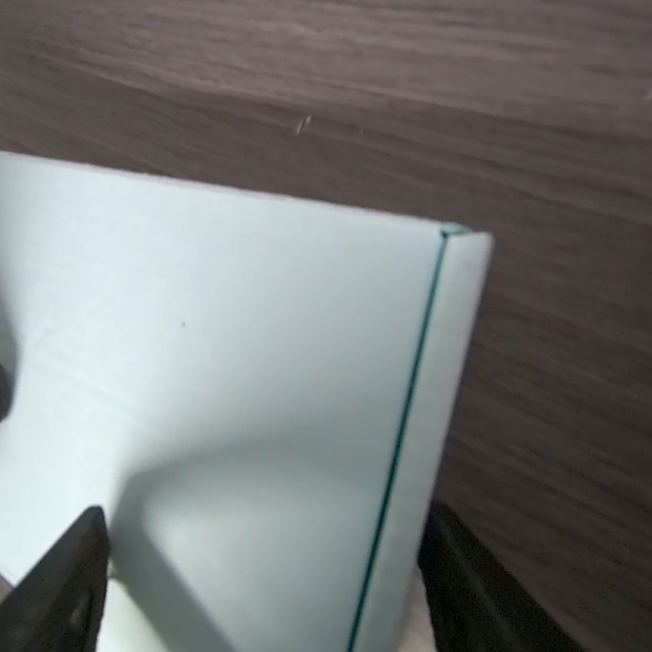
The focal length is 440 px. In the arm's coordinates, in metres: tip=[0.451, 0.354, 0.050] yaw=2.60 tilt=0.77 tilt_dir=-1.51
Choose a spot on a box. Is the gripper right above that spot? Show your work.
Box: pixel (211, 355)
Spot straight below the gripper: (274, 526)
Error right in the picture ≈ -0.004 m
Error up in the picture ≈ 0.035 m
Picture right, in the arm's axes = (cos(yaw), sin(yaw)) = (cos(2.60), sin(2.60)) = (-0.857, 0.516)
Picture up, in the arm's axes = (-sin(yaw), cos(yaw)) = (-0.516, -0.857)
Move = error right × picture right + error up × picture up = -0.004 × (-0.857, 0.516) + 0.035 × (-0.516, -0.857) = (-0.015, -0.032) m
New position = tip + move = (0.451, 0.354) + (-0.015, -0.032) = (0.436, 0.322) m
Length of the move = √((-0.015)² + (-0.032)²) = 0.035 m
Lined up (within 0.02 m)? 0.035 ≥ 0.02, so no
